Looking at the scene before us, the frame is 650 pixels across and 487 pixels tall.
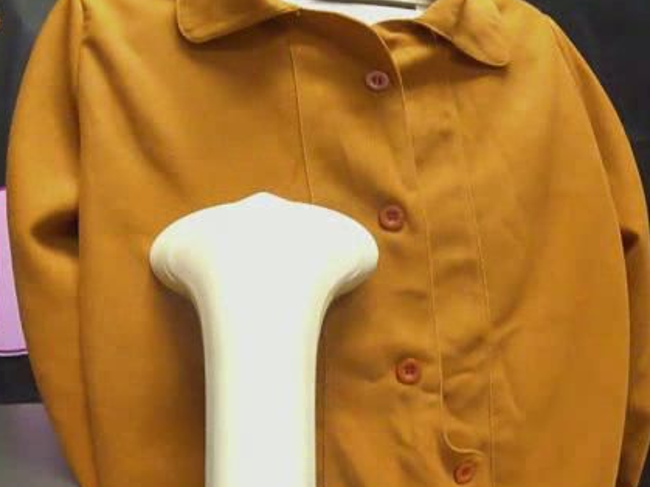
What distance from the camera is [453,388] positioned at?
0.29 meters

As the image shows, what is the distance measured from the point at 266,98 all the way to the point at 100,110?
97 mm

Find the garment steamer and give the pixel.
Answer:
[264,416]

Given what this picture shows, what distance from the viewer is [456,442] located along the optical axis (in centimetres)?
28.0

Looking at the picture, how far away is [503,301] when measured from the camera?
30.2 centimetres

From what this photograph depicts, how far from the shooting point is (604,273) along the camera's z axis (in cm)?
31.5

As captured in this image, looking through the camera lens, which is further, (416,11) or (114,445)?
(416,11)

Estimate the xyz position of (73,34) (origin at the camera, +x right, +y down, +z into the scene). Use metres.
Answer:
(-0.157, -0.170, 0.284)

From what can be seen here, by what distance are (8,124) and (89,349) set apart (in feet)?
2.31

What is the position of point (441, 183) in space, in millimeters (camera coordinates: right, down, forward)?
(70, -43, 303)

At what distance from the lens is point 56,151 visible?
10.55 inches

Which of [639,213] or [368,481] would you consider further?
[639,213]

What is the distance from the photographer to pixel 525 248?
1.011 ft

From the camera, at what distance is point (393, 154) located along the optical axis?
300 mm

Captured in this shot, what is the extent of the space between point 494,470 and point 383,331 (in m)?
0.13

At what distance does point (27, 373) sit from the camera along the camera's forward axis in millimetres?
693

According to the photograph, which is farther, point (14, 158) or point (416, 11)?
point (416, 11)

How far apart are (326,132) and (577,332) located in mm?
217

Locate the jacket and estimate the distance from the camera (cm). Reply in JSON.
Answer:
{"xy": [487, 273], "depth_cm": 30.2}
